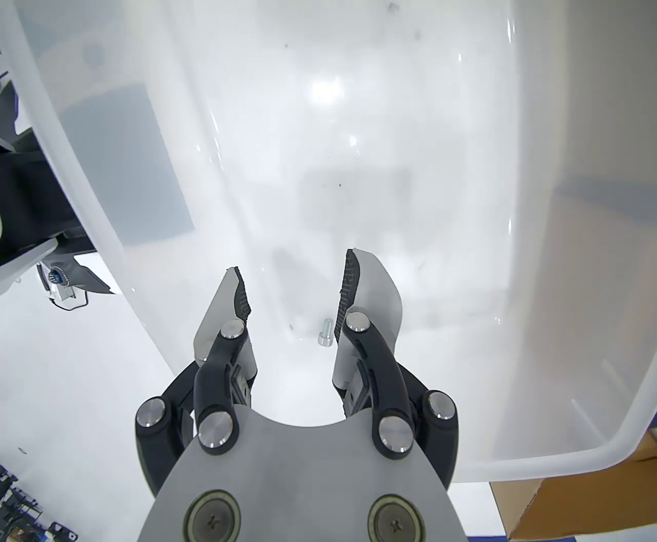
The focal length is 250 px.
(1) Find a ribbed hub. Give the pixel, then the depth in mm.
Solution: Not found
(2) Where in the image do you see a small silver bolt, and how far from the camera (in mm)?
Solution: (324, 338), 207 mm
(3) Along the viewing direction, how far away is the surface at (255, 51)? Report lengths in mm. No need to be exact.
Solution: 131 mm
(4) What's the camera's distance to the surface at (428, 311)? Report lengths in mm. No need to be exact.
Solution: 182 mm
